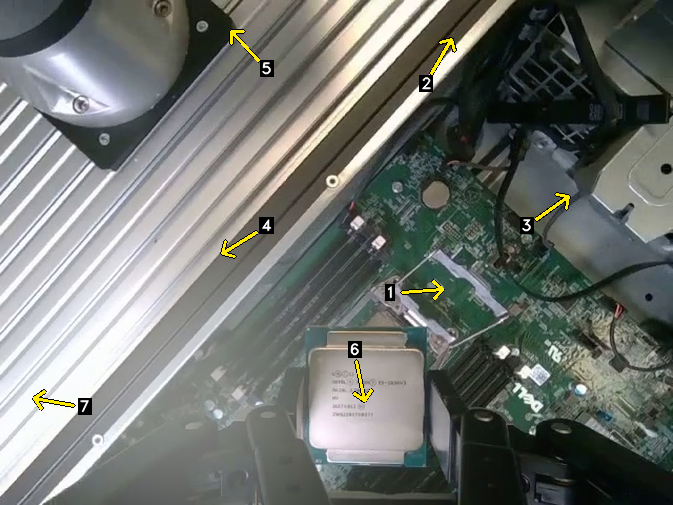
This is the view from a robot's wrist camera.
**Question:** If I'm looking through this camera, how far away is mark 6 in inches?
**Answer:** Close to 5.5 inches.

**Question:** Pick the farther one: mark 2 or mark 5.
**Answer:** Probably mark 5.

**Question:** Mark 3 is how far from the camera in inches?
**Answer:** Close to 12.4 inches.

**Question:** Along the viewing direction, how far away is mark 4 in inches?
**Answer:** Depth: 6.3 inches.

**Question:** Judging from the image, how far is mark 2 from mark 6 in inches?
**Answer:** About 5.3 inches apart.

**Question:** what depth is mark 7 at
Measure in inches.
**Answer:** Around 13.6 inches.

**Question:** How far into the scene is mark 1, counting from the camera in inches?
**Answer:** It's about 12.0 inches away.

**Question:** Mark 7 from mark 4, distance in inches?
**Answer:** About 12.1 inches apart.

